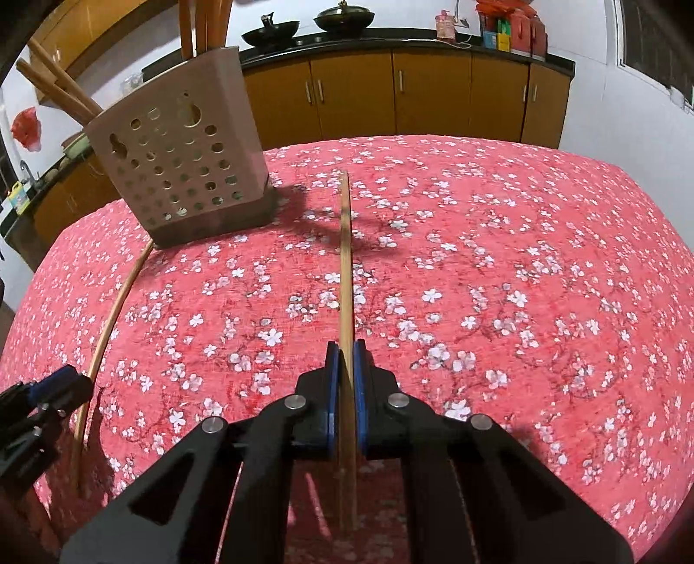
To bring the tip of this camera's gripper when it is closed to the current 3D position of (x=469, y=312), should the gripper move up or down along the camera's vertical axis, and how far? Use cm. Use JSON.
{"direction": "up", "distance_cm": 1.9}

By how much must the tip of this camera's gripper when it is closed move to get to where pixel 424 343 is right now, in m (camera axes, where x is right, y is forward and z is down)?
(0.039, 0.001, -0.005)

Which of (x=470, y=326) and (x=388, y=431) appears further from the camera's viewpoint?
(x=470, y=326)

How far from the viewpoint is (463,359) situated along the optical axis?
0.121 metres

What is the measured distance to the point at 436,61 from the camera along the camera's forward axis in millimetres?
895

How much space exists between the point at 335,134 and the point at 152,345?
4.321 ft

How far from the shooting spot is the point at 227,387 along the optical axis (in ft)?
0.407

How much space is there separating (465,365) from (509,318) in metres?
0.041

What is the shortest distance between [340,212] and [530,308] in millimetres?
154

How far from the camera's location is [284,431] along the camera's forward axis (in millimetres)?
63

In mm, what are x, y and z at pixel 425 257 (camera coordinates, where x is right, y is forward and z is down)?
(51, 167, -15)

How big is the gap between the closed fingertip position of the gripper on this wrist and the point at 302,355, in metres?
0.024

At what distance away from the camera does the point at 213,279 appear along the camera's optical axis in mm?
175

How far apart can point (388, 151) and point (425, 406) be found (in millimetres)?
273

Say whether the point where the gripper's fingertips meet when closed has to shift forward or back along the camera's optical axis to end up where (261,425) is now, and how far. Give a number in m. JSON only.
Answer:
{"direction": "back", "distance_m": 0.066}

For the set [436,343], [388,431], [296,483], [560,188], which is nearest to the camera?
[388,431]

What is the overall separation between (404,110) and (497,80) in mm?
574

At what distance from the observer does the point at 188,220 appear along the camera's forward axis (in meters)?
0.195

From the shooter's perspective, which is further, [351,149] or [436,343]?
[351,149]

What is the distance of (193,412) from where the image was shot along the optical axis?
11.5 centimetres

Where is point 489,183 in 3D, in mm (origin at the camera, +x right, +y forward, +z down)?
(140, 222, -95)

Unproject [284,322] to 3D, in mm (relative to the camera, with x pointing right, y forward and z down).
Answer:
(-35, 147, 23)

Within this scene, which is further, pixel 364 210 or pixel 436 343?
pixel 364 210

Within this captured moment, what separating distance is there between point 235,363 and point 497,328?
144 mm

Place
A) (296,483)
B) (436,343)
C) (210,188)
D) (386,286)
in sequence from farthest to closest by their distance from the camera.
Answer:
(210,188), (386,286), (436,343), (296,483)

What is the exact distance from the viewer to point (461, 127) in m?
1.180

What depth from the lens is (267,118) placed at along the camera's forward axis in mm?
1086
